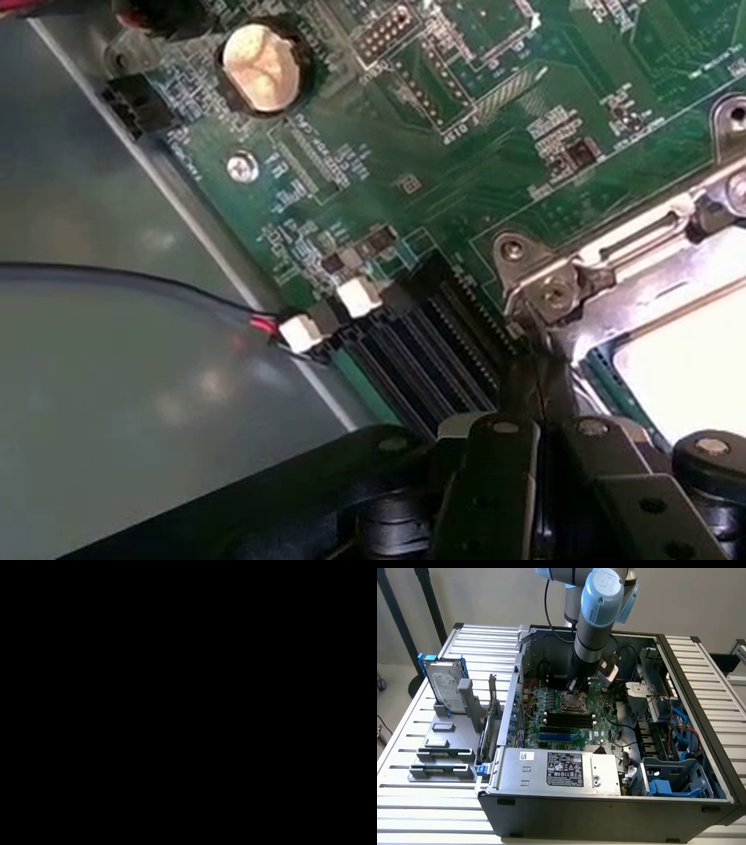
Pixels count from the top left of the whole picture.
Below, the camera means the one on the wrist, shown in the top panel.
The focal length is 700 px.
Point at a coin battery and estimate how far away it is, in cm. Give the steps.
Pixel: (259, 66)
Edges: (236, 29), (291, 102)
Apparent size = sqrt((291 - 236)^2 + (102 - 29)^2) = 91 px
Real size ≈ 2.0 cm
Distance = focal length * real size / apparent size = 700 * 2.0 / 91 = 15.4 cm
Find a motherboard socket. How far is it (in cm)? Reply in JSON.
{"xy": [720, 224], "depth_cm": 14.0}
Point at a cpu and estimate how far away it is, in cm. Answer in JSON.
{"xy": [744, 364], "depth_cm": 14.5}
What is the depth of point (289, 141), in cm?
16.8
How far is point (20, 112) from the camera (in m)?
0.154
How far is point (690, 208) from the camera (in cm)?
13.9
